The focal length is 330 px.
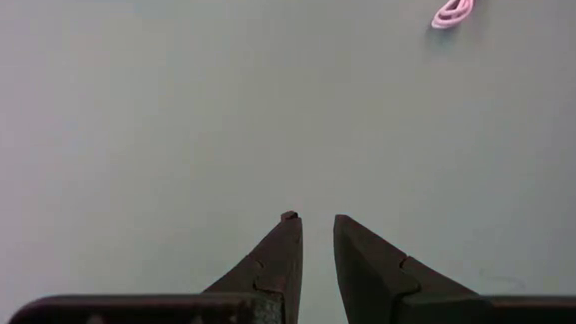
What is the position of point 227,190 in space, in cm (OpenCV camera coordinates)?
(-4.5, 2.1, 24.3)

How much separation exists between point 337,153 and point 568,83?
0.216 m

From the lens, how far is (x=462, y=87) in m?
0.274

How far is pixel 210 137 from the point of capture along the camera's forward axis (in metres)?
0.254

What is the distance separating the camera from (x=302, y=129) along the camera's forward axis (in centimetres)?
25.8

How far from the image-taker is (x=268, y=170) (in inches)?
9.79

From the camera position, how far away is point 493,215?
24.5 cm

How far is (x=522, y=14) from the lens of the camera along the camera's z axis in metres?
0.298

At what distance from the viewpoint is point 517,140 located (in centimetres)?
26.3

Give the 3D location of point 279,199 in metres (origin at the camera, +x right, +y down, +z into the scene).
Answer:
(-0.006, 0.028, 0.243)

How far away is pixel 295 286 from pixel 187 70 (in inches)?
9.42

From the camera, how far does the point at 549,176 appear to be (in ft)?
0.837

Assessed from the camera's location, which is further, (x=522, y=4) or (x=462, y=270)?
(x=522, y=4)

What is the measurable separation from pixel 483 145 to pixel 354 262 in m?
0.231

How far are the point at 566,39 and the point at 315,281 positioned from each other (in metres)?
0.310

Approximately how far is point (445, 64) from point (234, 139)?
0.191m

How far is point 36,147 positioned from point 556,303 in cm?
30.8

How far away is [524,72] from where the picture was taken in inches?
11.05

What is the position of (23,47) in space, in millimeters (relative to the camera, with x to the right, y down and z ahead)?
(-219, -95, 269)
